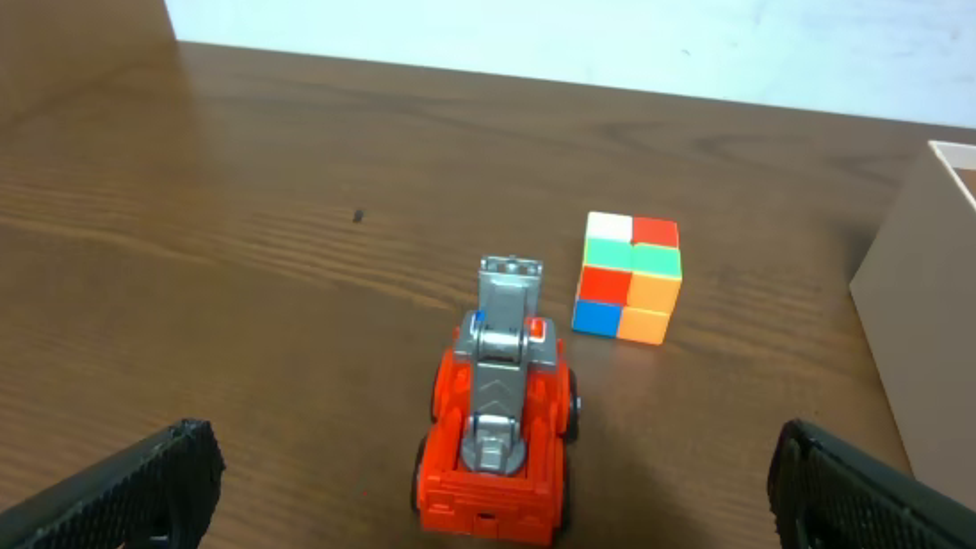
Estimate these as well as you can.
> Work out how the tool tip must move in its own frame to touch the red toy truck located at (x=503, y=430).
0.007 m right, 0.081 m down and 0.089 m forward
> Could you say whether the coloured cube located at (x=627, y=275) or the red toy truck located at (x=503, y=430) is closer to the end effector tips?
closer: the red toy truck
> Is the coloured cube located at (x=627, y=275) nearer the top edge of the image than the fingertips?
yes
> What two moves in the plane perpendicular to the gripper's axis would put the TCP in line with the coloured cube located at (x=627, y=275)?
0.072 m right and 0.069 m down
